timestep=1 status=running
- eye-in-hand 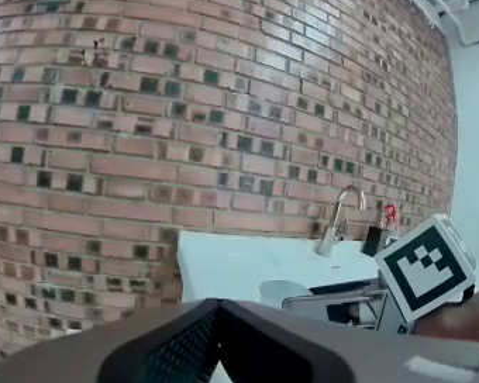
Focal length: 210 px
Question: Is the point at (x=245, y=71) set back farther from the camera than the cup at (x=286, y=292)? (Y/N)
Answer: Y.

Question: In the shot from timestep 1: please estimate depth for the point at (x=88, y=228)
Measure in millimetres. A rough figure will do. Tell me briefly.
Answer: Its depth is about 510 millimetres.

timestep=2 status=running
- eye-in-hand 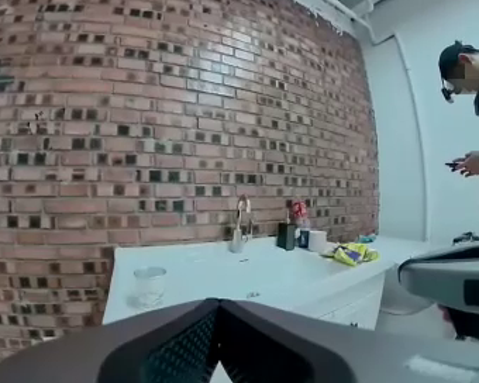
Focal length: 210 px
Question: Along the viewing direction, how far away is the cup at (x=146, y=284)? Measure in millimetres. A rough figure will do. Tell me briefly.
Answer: It's 408 millimetres away.

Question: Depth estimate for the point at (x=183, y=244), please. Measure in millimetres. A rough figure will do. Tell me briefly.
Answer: Maybe 866 millimetres.

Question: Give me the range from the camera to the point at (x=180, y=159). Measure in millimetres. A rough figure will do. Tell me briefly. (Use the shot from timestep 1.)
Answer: The camera is 585 millimetres from the point at (x=180, y=159).

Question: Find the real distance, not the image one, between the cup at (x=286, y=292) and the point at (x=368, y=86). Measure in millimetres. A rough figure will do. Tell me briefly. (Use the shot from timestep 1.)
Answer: Somewhere around 943 millimetres.

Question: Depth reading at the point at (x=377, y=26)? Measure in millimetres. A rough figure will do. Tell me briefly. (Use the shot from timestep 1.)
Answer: Looks like 828 millimetres.

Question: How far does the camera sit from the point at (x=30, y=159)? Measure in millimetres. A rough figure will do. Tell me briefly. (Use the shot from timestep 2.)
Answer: Roughly 577 millimetres.

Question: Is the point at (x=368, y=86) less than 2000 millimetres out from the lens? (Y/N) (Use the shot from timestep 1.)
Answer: Y.

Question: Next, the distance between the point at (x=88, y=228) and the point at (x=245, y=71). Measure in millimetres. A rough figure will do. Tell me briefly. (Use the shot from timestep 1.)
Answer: 676 millimetres or so.

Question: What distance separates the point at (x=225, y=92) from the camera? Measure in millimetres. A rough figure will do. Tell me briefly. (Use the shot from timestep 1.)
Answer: It's about 610 millimetres away.

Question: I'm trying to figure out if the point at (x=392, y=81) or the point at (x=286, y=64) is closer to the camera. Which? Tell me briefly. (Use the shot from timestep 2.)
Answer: Pretty sure it's the point at (x=286, y=64).

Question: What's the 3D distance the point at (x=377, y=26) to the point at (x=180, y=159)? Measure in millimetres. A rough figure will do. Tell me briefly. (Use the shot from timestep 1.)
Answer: My estimate is 1167 millimetres.

